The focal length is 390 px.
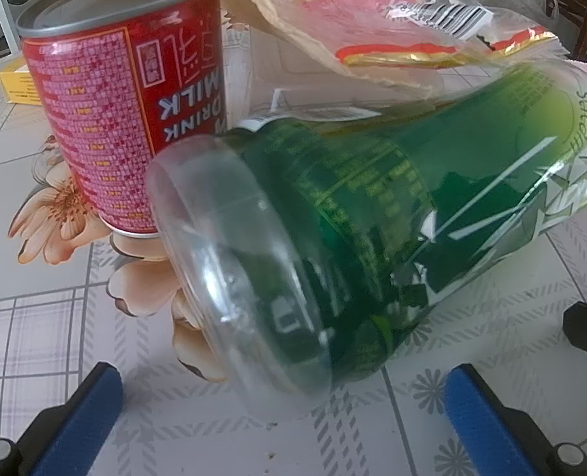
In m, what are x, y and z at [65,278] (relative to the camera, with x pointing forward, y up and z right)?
(0.155, -0.017, -0.102)

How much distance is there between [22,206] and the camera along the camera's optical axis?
0.181 m

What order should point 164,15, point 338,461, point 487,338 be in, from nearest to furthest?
1. point 164,15
2. point 338,461
3. point 487,338

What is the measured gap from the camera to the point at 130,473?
107 millimetres

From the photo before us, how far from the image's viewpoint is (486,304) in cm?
15.5

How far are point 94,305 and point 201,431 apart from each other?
71 mm

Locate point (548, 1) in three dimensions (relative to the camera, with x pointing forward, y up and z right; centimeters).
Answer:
(114.9, 99.7, 106.1)

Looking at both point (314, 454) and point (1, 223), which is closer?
point (314, 454)

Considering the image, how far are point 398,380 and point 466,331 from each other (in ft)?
0.126

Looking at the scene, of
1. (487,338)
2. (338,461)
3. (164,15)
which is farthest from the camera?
(487,338)

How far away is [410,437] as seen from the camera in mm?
120

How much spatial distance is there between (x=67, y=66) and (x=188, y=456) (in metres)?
0.128

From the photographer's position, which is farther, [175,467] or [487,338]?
[487,338]

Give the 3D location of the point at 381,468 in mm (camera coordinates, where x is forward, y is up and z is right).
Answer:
(113, -77, 30)

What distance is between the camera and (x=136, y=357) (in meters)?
0.135

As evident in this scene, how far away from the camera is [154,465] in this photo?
110mm

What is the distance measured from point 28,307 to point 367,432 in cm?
15.0

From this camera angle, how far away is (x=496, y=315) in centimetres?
15.3

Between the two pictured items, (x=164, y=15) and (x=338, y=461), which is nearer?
(x=164, y=15)

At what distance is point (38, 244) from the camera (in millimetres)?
166

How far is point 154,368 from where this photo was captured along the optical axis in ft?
0.434

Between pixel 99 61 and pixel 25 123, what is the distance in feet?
0.644

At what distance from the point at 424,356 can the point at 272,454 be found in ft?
0.222
